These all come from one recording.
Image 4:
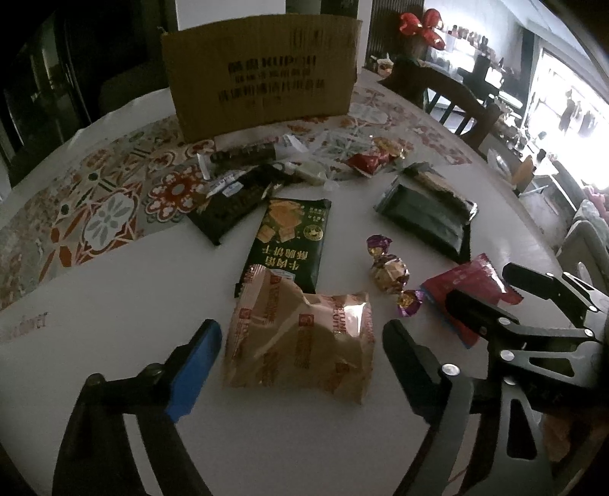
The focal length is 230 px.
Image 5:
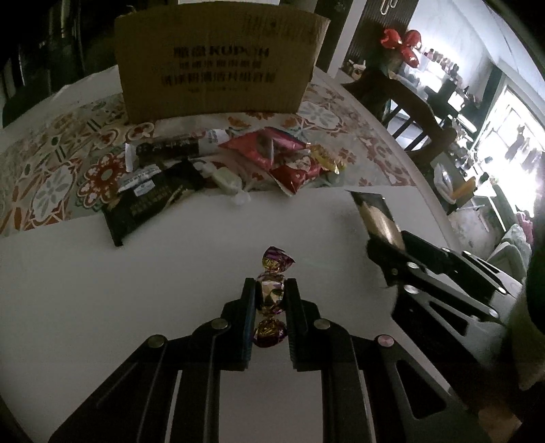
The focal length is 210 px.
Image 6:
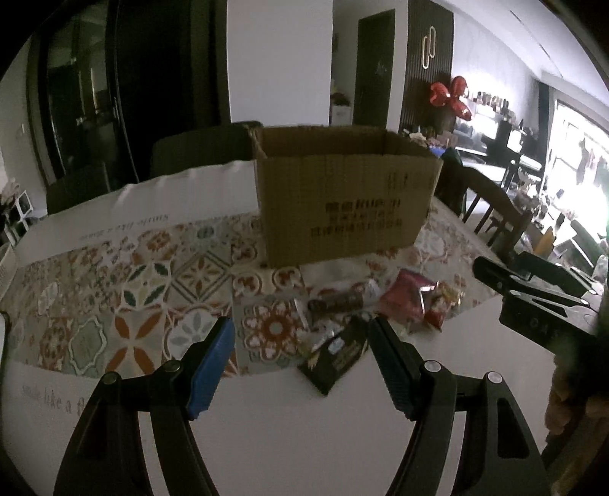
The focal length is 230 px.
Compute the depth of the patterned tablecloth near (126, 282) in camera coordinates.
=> approximately 283 mm
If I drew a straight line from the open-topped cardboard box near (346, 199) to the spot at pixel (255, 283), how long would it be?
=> approximately 152 mm
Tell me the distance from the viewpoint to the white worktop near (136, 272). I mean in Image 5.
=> approximately 125 mm
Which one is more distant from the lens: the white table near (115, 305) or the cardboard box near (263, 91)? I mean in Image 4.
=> the cardboard box
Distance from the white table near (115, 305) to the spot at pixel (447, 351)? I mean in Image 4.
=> approximately 247 mm
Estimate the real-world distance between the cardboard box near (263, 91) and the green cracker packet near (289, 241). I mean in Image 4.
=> approximately 199 mm
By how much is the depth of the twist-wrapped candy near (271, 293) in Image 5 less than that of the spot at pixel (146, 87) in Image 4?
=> 319 mm
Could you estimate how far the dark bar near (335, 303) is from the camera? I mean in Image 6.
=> approximately 252 mm
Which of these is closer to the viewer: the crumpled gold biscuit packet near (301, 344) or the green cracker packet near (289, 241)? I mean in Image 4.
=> the crumpled gold biscuit packet
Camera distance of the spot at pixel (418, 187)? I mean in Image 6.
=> approximately 263 mm
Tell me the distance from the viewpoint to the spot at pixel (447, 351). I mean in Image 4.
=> approximately 127 mm
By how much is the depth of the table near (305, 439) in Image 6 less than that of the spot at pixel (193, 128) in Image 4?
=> 68 mm
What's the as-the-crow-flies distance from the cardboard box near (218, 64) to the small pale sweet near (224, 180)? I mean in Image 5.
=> approximately 141 mm
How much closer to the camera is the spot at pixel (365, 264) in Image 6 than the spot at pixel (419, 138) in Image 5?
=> 61 mm
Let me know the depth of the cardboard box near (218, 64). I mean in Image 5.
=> approximately 168 mm
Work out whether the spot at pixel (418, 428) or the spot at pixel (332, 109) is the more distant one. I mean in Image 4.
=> the spot at pixel (332, 109)
